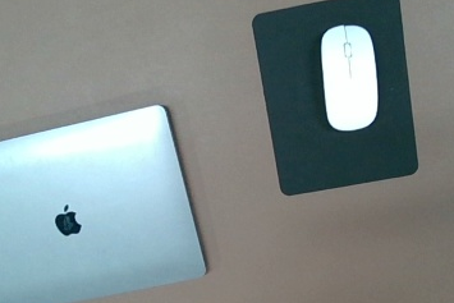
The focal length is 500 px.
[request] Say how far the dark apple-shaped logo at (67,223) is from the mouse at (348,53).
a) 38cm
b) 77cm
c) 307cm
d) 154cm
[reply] a
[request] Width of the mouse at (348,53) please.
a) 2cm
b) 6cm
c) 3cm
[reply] b
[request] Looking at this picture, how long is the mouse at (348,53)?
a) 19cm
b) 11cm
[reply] b
